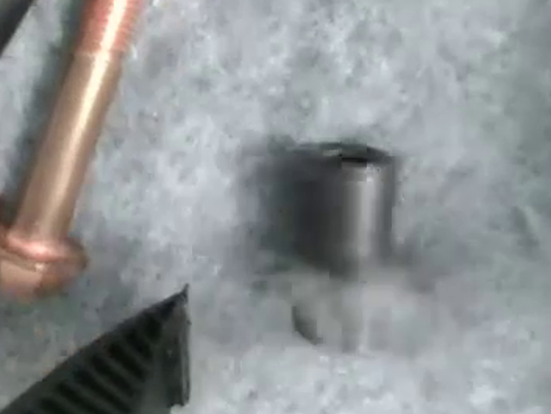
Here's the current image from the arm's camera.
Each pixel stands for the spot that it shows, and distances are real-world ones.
> how far away is pixel (341, 191) from pixel (286, 110)
18 millimeters
> Please compute the straight-line distance between pixel (194, 347) and pixel (523, 119).
(A) 39 millimeters (B) 20 millimeters (C) 76 millimeters (D) 147 millimeters
C
> Hey, which is nearer the camera, pixel (194, 347) or pixel (89, 71)?
(A) pixel (89, 71) (B) pixel (194, 347)
A
> I want to know how far pixel (286, 110) is from the camera.
(A) 129 millimeters (B) 213 millimeters
A
> Is pixel (515, 410) nearer to the camera than pixel (341, 191), or the other way round?
(A) pixel (341, 191) (B) pixel (515, 410)
A
> Let me check the distance from pixel (89, 71) to pixel (515, 410).
(A) 106 millimeters (B) 224 millimeters
A
> How much distance separates the camera from pixel (526, 406)?
(A) 146 millimeters (B) 289 millimeters (C) 37 millimeters (D) 74 millimeters
A
> What's the depth of pixel (523, 119) in this frame?
(A) 128 millimeters (B) 233 millimeters
A
